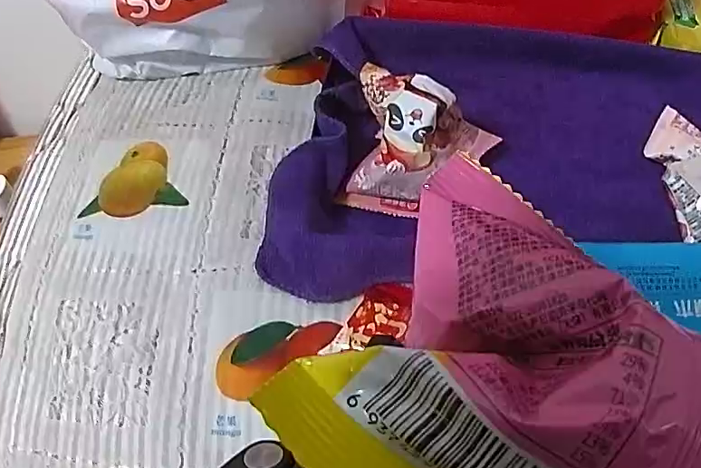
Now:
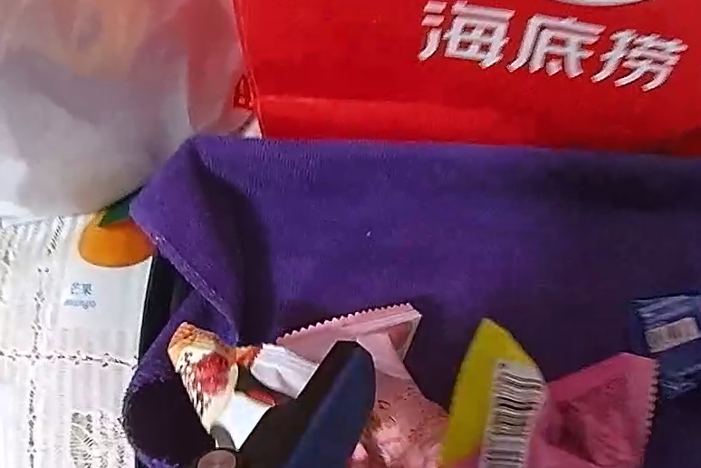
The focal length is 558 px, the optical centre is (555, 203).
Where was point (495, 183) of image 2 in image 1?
[511, 48]
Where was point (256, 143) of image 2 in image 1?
[385, 20]
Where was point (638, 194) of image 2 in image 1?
[592, 60]
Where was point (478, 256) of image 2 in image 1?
[502, 85]
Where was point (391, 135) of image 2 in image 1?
[457, 21]
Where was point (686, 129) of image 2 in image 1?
[612, 17]
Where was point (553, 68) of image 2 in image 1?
out of view
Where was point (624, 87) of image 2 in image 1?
out of view
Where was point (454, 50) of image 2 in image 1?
out of view
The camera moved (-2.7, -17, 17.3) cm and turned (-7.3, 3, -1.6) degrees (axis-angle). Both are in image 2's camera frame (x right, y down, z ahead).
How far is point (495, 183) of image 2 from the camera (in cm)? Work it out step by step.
In image 1: (511, 48)
Lens distortion: small
Without the rotation = (511, 48) rotated by (7.3, -3, 1.6) degrees = (484, -35)
Parallax in y = -35 − 183 = -218 px
Pixels from centre = -35 − 203 = -238 px
Depth = (focal length × move down − pixels from centre × move ahead) ÷ parallax = (558 × (-17) − (-238) × 17.3) ÷ (-218) = (-9486 − (-4117.4)) ÷ (-218) = -5368.6 ÷ (-218) = 24.6 cm
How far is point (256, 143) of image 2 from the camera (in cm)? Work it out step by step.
In image 1: (385, 20)
Lens distortion: too large to triangulate
Depth ≈ 19.7 cm
